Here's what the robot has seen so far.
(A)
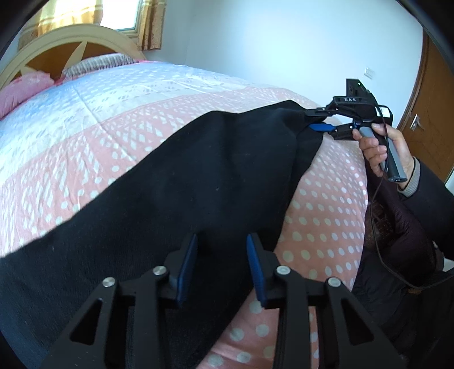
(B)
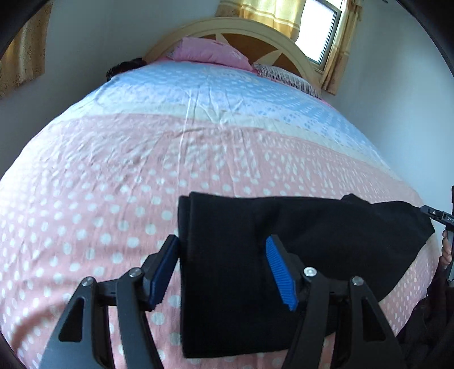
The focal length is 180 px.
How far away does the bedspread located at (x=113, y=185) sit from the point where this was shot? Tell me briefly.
Around 15.5 centimetres.
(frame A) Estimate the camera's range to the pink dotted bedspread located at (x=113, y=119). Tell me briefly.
25.0 centimetres or so.
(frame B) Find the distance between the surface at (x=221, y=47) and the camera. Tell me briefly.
95.8 centimetres from the camera.
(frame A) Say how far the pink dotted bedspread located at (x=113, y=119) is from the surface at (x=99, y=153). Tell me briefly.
Around 11.2 centimetres.
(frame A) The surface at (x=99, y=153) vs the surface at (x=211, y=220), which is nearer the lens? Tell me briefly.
Closer: the surface at (x=211, y=220)
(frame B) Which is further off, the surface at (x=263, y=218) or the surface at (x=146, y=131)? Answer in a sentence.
The surface at (x=146, y=131), it's more distant.
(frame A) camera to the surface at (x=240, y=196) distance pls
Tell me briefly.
Approximately 15.2 centimetres.
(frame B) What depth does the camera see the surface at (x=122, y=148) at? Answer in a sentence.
I'd estimate 19.5 centimetres.
